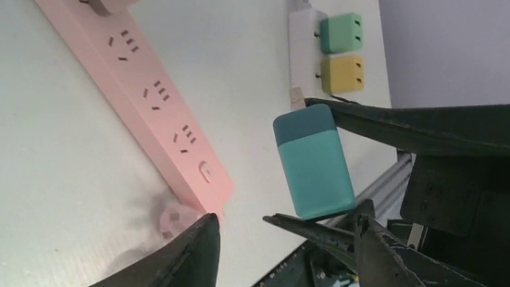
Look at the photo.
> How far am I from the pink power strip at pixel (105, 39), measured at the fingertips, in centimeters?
That's about 20.6 cm.
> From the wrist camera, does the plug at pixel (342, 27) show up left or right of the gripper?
The answer is right.
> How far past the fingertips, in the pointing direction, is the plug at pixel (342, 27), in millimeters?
Around 350 mm forward.
